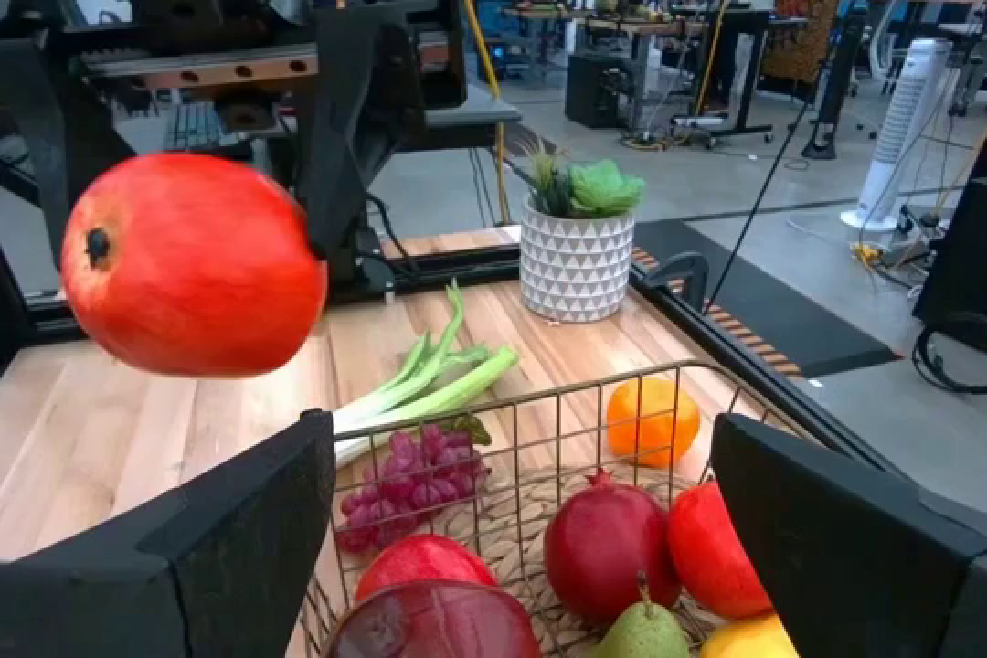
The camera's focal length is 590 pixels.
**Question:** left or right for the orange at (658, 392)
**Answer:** right

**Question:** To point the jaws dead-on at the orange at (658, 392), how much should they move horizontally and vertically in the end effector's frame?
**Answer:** right 5.1in, then down 5.8in

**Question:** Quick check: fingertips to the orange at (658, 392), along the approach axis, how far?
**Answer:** about 12.6in

